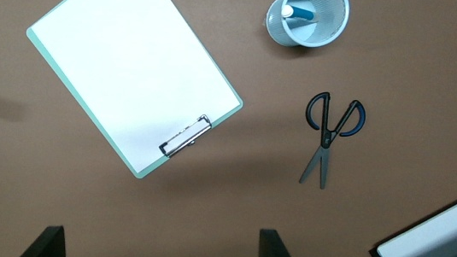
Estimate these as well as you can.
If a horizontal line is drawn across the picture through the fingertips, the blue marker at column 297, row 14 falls above it.
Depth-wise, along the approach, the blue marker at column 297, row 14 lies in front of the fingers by 30.6 centimeters.
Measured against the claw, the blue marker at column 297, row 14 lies right.
